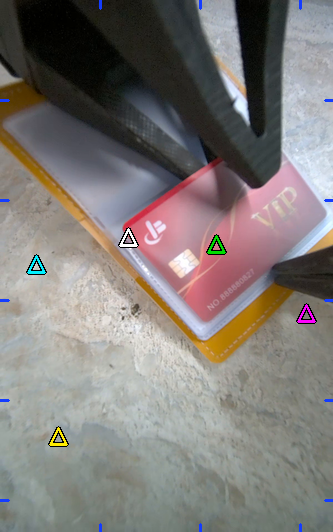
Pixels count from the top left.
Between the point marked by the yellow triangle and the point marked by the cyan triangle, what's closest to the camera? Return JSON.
{"estimate": "point marked by the yellow triangle"}
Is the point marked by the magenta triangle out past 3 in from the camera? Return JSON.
{"estimate": true}
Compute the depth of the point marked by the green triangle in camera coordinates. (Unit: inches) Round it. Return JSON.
{"estimate_in": 3}
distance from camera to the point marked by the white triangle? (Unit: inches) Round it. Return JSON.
{"estimate_in": 3}
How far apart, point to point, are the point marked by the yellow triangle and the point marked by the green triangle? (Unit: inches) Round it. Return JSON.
{"estimate_in": 4}
